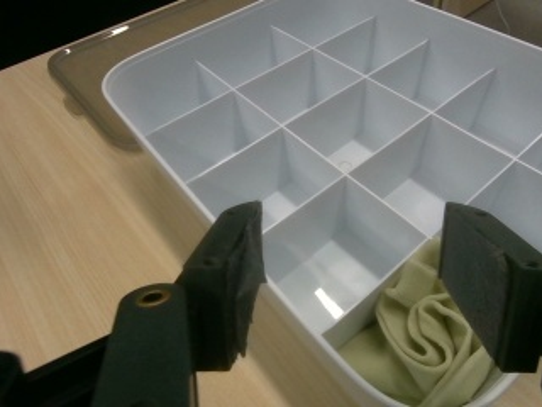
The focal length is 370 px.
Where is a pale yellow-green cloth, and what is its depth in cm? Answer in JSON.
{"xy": [417, 353], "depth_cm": 16.4}
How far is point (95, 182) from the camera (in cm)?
30.9
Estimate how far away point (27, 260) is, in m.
0.264
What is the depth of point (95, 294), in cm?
24.2
